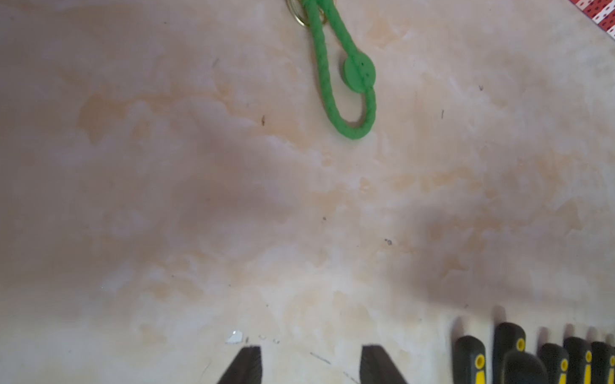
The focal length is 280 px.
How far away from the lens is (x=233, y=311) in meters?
0.138

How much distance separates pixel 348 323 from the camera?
0.161 metres

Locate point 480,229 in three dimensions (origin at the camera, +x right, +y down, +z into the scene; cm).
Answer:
(12.8, 2.6, 20.8)

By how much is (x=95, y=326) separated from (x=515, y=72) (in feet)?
1.066

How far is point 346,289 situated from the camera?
16.2 cm

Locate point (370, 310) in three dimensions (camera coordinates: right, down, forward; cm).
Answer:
(3.8, 6.6, 16.7)

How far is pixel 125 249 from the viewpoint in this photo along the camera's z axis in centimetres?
12.3

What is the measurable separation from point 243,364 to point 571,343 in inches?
11.35

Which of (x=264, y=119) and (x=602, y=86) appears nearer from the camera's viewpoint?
(x=264, y=119)

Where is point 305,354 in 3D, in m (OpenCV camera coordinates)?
(-0.001, 0.081, 0.149)

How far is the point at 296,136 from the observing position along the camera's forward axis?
158mm

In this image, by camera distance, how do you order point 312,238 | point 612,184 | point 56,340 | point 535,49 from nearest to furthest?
point 56,340, point 312,238, point 535,49, point 612,184

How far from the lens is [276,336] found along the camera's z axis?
0.144 metres

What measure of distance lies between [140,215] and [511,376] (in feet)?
0.540

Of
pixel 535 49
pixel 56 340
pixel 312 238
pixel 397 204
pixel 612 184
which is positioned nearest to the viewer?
pixel 56 340

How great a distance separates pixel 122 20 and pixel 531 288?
31.5 centimetres

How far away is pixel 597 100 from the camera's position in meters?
0.291

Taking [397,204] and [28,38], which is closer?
[28,38]

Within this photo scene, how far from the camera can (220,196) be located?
0.140 m

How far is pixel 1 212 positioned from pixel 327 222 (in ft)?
0.453

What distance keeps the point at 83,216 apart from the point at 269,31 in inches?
4.83

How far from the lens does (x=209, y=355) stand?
13.1 centimetres
